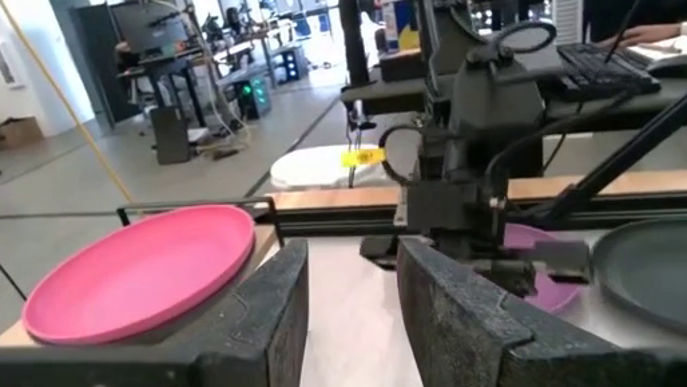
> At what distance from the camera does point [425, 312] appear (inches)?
Estimated at 3.4 inches.
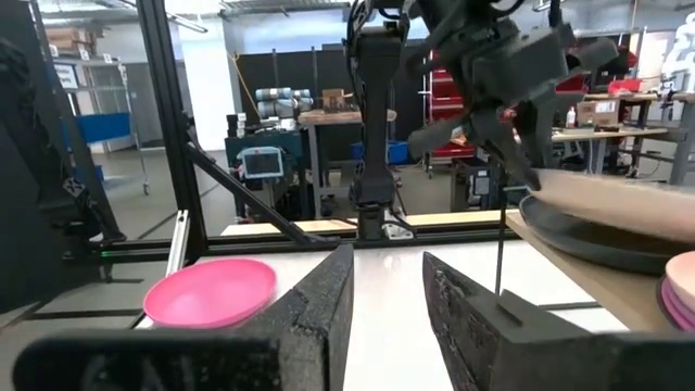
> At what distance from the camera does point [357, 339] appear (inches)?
Estimated at 17.4 inches.
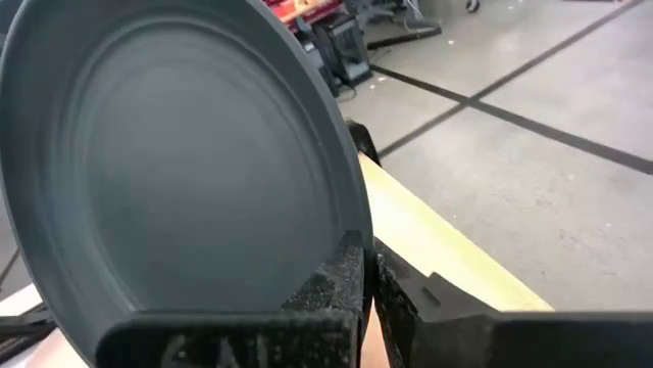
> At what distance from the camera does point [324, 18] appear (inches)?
Estimated at 98.6 inches.
